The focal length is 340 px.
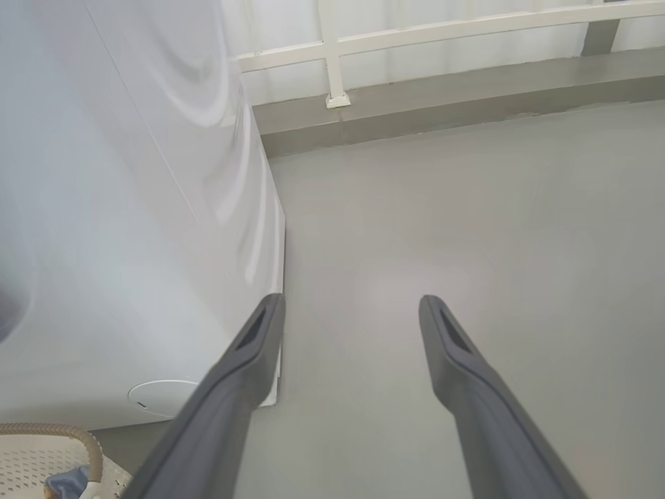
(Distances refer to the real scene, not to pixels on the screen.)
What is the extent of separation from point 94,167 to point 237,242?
205 millimetres

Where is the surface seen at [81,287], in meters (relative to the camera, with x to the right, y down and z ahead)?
(-0.203, 0.031, 0.275)

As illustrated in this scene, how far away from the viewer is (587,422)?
0.398 meters

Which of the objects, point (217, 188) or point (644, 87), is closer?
point (217, 188)

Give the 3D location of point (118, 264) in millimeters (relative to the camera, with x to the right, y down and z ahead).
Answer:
(-164, 12, 262)

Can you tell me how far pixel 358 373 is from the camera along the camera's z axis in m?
0.497

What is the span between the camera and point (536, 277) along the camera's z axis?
581 mm

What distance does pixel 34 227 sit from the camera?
0.236 meters

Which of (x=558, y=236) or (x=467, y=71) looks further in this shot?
(x=467, y=71)

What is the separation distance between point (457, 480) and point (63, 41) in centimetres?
51.0

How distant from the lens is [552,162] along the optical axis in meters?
0.837

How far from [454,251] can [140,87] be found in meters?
0.565

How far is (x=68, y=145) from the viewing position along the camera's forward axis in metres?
0.202

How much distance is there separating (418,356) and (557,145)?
0.741 metres

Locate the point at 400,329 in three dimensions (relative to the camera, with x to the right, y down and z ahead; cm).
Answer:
(11.0, 13.0, 54.6)

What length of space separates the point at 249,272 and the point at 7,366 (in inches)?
10.43

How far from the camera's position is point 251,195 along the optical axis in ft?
1.727

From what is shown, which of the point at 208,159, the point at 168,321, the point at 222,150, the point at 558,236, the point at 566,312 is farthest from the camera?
the point at 558,236

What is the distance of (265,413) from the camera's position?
0.473 meters

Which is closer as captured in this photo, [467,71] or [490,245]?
[490,245]

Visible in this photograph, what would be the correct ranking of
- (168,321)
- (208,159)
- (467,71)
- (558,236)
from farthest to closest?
(467,71) → (558,236) → (208,159) → (168,321)

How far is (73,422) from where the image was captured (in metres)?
0.432

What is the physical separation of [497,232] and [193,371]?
602 mm
